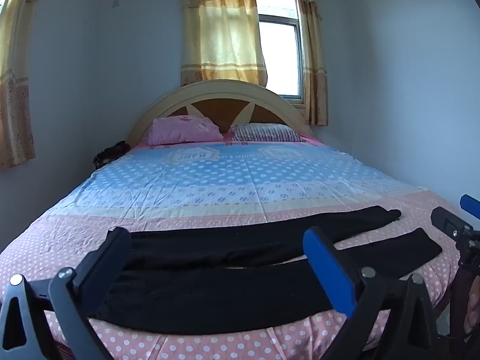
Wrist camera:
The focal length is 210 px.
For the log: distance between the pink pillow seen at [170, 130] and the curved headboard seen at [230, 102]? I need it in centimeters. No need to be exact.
Around 70 centimeters.

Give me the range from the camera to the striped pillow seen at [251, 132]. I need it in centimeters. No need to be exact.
Around 174 centimeters.

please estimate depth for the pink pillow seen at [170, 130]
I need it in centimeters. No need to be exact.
Around 160 centimeters.

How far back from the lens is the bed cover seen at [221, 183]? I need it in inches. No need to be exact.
Around 33 inches.

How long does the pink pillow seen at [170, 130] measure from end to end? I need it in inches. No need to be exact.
Around 23 inches.

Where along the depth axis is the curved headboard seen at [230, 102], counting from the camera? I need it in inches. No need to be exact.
Around 77 inches.

